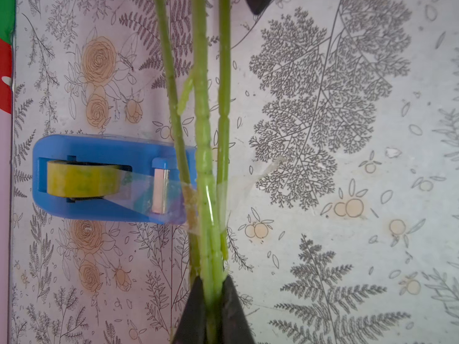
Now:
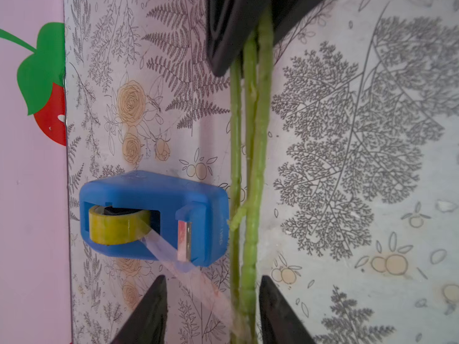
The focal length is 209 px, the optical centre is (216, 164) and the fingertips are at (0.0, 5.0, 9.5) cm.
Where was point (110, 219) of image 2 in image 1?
[75, 168]
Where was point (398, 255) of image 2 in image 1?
[356, 199]
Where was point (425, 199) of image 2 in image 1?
[377, 147]
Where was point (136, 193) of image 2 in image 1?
[104, 145]
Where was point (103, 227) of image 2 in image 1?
[65, 177]
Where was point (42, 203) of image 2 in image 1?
out of view
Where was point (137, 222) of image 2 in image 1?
[102, 176]
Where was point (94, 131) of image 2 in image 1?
[50, 92]
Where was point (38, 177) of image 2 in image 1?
out of view
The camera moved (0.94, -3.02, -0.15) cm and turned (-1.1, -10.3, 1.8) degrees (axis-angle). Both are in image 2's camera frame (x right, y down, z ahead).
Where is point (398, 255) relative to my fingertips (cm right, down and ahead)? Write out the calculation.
In image 1: (356, 199)
Lens distortion: small
With the camera's turn undone = (356, 199) rotated by (1.1, 10.3, -1.8) degrees = (419, 194)
Shift in y = 194 - 255 = -61 px
Pixels from centre = 194 - 164 = 30 px
Depth = (focal length * move down - pixels from centre * move ahead) / shift = (209 * (-3.02) - 30 * (-0.15)) / (-61) = (-631.18 - (-4.5)) / (-61) = -626.68 / (-61) = 10.3 cm
Right of the camera ~ 9.0 cm
Down from the camera ~ 4.2 cm
From the fingertips = (right, down, depth) - fingertips = (9.0, 4.2, 10.3) - (0.0, 5.0, 9.5) = (9.0, -0.8, 0.8) cm
Would the fingertips close on that exact spot? no
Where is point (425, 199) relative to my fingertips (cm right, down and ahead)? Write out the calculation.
In image 1: (377, 147)
Lens distortion: small
With the camera's turn undone = (377, 147) rotated by (1.1, 10.3, -1.8) degrees = (447, 133)
Shift in y = 133 - 199 = -66 px
Pixels from centre = 133 - 164 = -31 px
Depth = (focal length * move down - pixels from centre * move ahead) / shift = (209 * (-3.02) - (-31) * (-0.15)) / (-66) = (-631.18 - 4.65) / (-66) = -635.83 / (-66) = 9.6 cm
Right of the camera = (x - centre x) * depth / focal length = (425 - 216) * 9.6 / 209 = 9.6 cm
Down from the camera = (y - centre y) * depth / focal length = (199 - 164) * 9.6 / 209 = 1.6 cm
From the fingertips = (right, down, depth) - fingertips = (9.6, 1.6, 9.6) - (0.0, 5.0, 9.5) = (9.6, -3.4, 0.1) cm
Would the fingertips close on that exact spot? no
